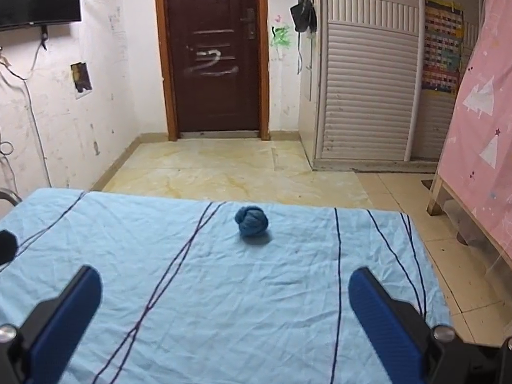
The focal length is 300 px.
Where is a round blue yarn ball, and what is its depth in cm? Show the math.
Pixel: (253, 223)
Edges: (246, 206), (257, 235)
Span in pixels = sqrt((257 - 246)**2 + (235 - 206)**2) = 31 px
Real span ~ 3.5 cm
Depth = focal length * real span / span in pixels = 300 * 3.5 / 31 = 33.9 cm
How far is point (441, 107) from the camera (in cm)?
176.1
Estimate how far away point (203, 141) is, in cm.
262.1
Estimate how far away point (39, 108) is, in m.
1.270
